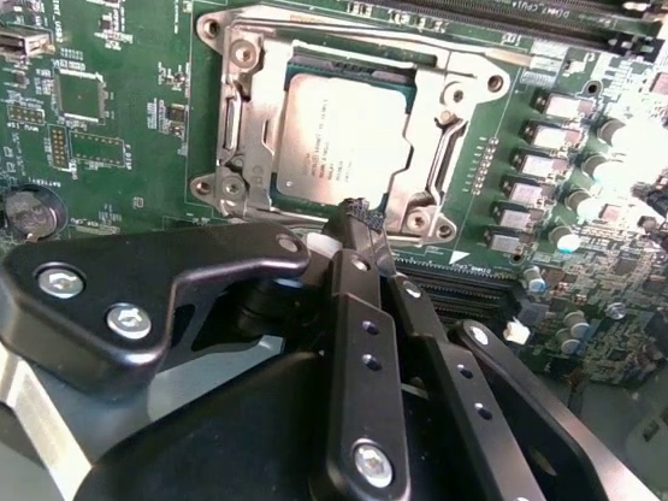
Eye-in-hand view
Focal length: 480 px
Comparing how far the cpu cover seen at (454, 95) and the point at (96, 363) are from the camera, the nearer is the point at (96, 363).
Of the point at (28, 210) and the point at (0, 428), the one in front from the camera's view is the point at (0, 428).
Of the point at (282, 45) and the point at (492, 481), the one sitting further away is the point at (282, 45).
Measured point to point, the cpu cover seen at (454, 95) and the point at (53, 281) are 132 mm apart.
